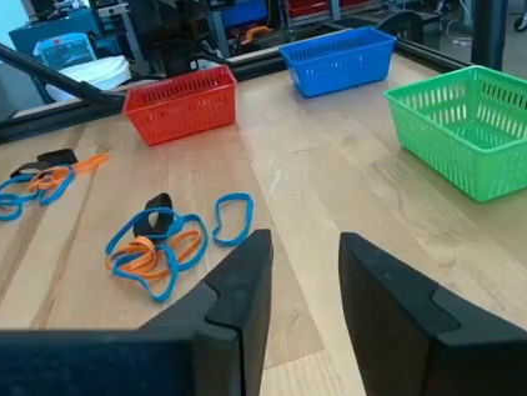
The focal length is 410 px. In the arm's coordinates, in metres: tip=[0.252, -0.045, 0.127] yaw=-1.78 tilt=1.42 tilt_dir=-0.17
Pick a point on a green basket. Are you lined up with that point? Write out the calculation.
Green basket: at (497, 130)
Where the gripper would land if lowered vertically: below the image
Gap right in the image ≈ 0.189 m
Gap up in the image ≈ 0.289 m
Image right, in the arm's axes = (cos(yaw), sin(yaw)) = (cos(-1.78), sin(-1.78)) = (-0.208, -0.978)
Image up, in the arm's axes = (-sin(yaw), cos(yaw)) = (0.978, -0.208)
Move = gap right · image right + gap up · image up = 0.189 · (-0.208, -0.978) + 0.289 · (0.978, -0.208) = (0.243, -0.245) m
Goal = tip + move = (0.252, -0.045) + (0.243, -0.245) = (0.495, -0.290) m
Distance to move = √(0.243² + (-0.245)²) = 0.345 m
Lined up (within 0.02 m)? 0.345 ≥ 0.02, so no
